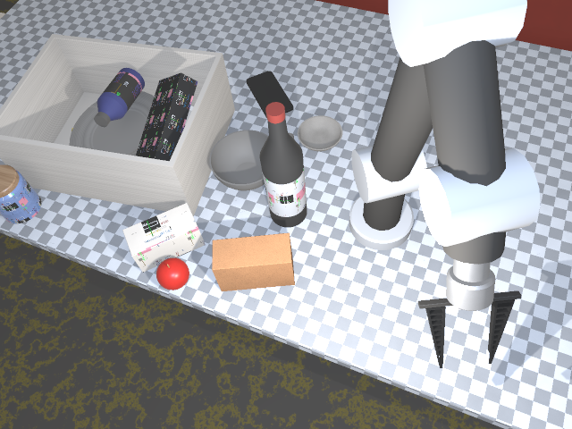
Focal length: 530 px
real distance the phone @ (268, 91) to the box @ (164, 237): 467 mm
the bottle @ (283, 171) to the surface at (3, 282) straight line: 1540 mm
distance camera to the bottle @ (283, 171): 905 mm
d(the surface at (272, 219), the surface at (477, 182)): 558 mm
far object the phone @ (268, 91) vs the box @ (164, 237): the phone
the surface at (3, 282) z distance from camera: 1978 mm
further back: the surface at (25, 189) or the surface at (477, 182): the surface at (25, 189)
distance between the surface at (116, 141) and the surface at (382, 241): 615 mm
